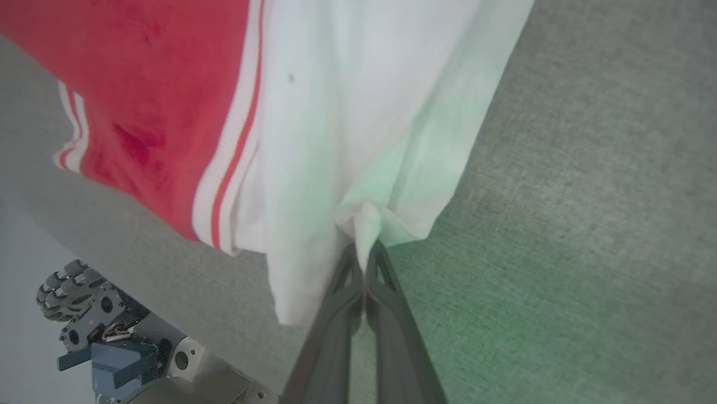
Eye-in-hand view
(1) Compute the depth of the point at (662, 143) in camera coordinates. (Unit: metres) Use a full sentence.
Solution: The depth of the point at (662, 143) is 0.080 metres.
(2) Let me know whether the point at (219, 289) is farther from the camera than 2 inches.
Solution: Yep
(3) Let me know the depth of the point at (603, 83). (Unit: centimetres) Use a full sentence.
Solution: From the viewpoint of this photo, the point at (603, 83) is 8.3 centimetres away.
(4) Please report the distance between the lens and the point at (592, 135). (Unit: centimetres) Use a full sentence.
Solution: The camera sees the point at (592, 135) at a depth of 8.5 centimetres.
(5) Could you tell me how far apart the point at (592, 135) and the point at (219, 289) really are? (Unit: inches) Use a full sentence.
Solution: Going straight from the point at (592, 135) to the point at (219, 289) covers 6.3 inches.
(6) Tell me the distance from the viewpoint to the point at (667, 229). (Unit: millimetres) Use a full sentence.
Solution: The estimated depth of the point at (667, 229) from the camera is 82 millimetres.
